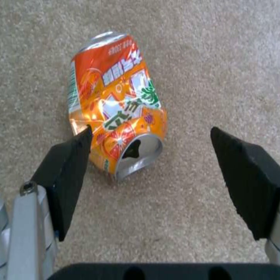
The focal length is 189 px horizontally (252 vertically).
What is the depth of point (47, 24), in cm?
22.4
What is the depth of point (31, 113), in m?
0.19
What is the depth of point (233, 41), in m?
0.28
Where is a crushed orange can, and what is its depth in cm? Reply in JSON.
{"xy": [116, 105], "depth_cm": 17.7}
